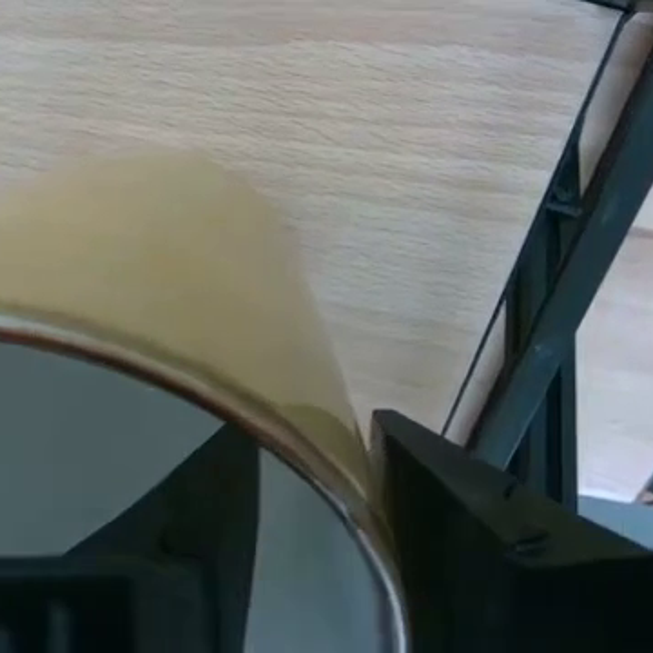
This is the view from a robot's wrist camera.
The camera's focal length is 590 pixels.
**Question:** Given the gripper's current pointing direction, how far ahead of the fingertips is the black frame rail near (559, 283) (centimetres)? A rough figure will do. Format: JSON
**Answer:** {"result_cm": 4}

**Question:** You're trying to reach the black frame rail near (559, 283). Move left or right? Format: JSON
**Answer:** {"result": "right"}

